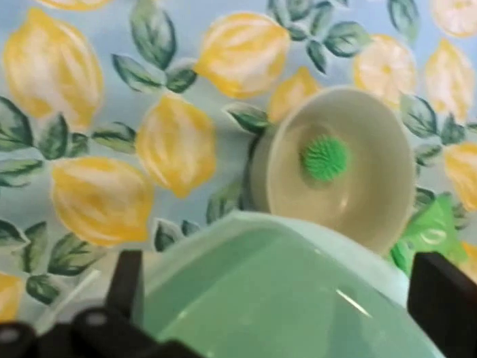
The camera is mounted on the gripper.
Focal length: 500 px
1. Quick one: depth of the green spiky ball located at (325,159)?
Approximately 43.3 cm.
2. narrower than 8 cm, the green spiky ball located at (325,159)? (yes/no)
Yes
